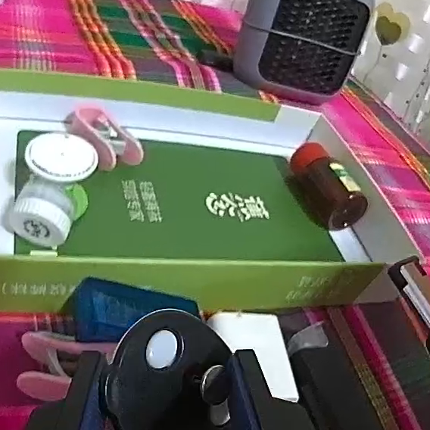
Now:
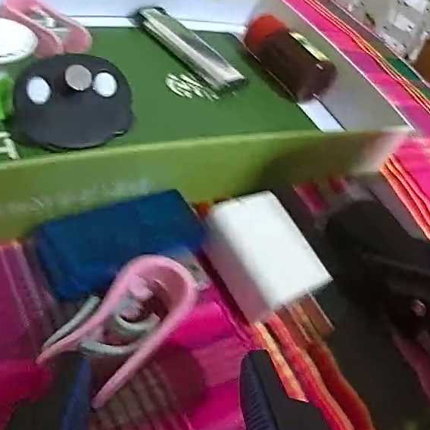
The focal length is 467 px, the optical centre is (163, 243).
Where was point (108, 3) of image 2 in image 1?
[168, 119]
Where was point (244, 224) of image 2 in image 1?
[235, 334]
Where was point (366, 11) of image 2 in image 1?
out of view
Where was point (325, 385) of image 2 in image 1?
out of view
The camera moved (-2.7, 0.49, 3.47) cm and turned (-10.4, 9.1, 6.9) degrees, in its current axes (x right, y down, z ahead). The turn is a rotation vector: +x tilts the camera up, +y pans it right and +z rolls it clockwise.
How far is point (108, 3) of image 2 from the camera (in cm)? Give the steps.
Match in image 1: (168, 119)
Lens distortion: too large to triangulate
Depth ≈ 23.8 cm
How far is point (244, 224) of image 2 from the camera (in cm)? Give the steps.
Match in image 1: (235, 334)
Lens distortion: small
Corrected for the turn = (235, 334) rotated by (10.4, -9.1, -6.9) degrees = (165, 243)
Shift in x = 165 - 244 = -79 px
Pixels from centre = 165 - 163 = 2 px
Depth = (focal length · move right - pixels from centre · move ahead) / shift = (467 · (-2.7) - 2 · 3.47) / (-79) = (-1260.9 - 6.94) / (-79) = -1267.84 / (-79) = 16.0 cm
